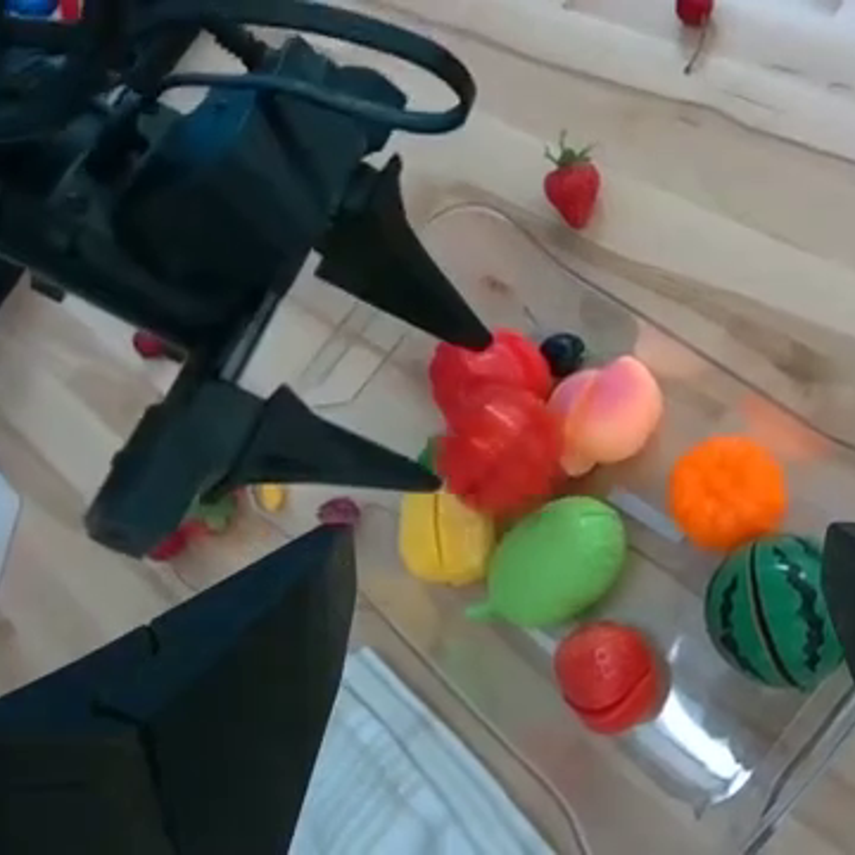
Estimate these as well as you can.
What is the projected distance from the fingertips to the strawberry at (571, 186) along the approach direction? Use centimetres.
Looks like 34.8 centimetres.
